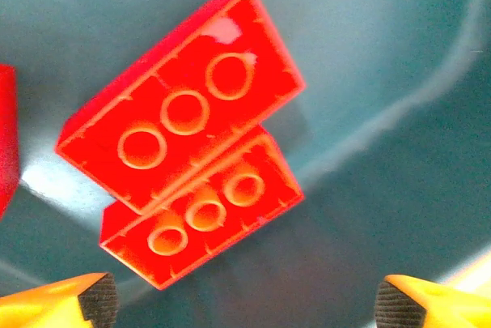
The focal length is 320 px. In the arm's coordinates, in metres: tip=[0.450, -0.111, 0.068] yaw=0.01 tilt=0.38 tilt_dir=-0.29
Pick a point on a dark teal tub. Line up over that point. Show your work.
Dark teal tub: at (391, 74)
Going straight down, the gripper lands at: (220, 232)
Offset right in the picture ~ 0.083 m
Offset up in the picture ~ 0.042 m
Picture right, in the arm's axes = (cos(yaw), sin(yaw)) = (cos(0.01), sin(0.01)) = (1.000, 0.010)
Picture up, in the arm's axes = (-sin(yaw), cos(yaw)) = (-0.010, 1.000)
Move = offset right * picture right + offset up * picture up = 0.083 * (1.000, 0.010) + 0.042 * (-0.010, 1.000) = (0.083, 0.043) m
Goal = tip + move = (0.450, -0.111) + (0.083, 0.043) = (0.533, -0.068) m
Length of the move = sqrt(0.083**2 + 0.043**2) = 0.093 m
Lined up to begin with (within 0.02 m)? 0.093 >= 0.02, so no
